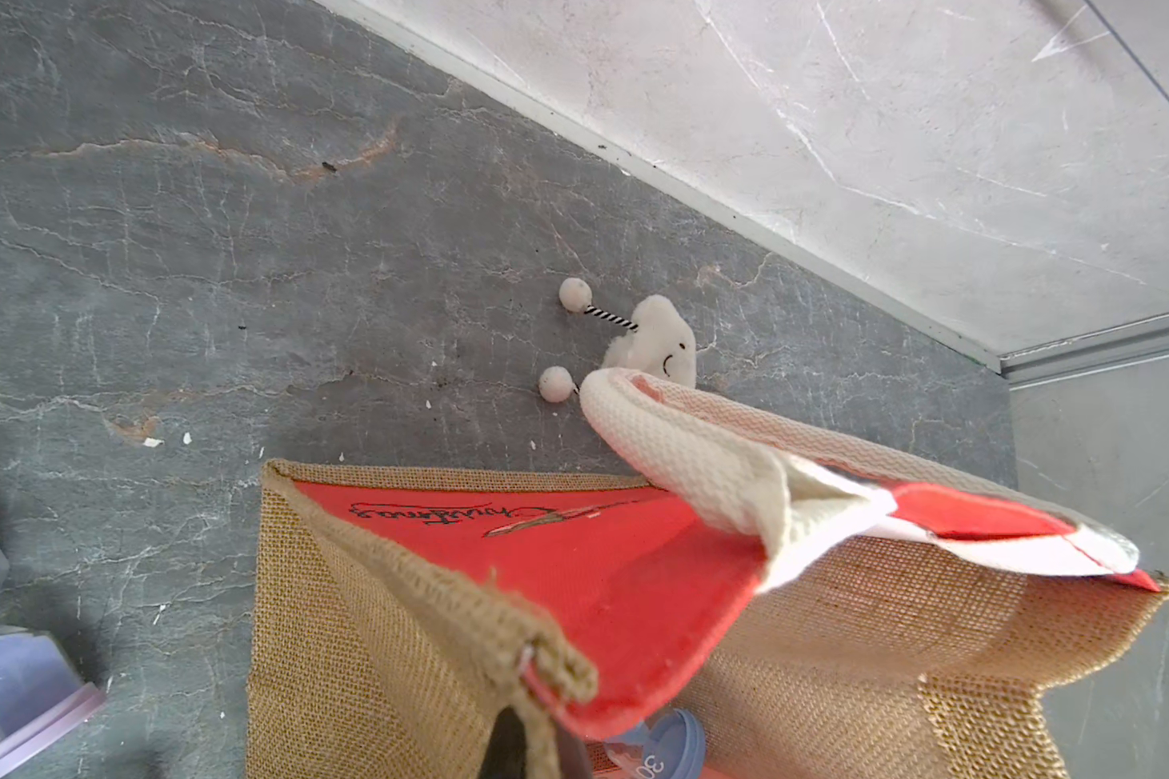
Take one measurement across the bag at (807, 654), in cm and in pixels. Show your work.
Physical size: about 31.9 cm
Endpoints: (253, 654), (1118, 654)
Size in pixels = 1118 - 253 = 865 px
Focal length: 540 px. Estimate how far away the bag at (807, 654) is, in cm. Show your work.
Distance from the camera = focal length * physical size / size in pixels = 540 * 31.9 / 865 = 19.9 cm
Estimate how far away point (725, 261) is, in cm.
45.8
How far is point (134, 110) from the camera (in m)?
0.277
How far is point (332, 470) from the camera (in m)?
0.286
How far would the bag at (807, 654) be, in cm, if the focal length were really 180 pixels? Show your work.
Distance from the camera = focal length * physical size / size in pixels = 180 * 31.9 / 865 = 6.6 cm
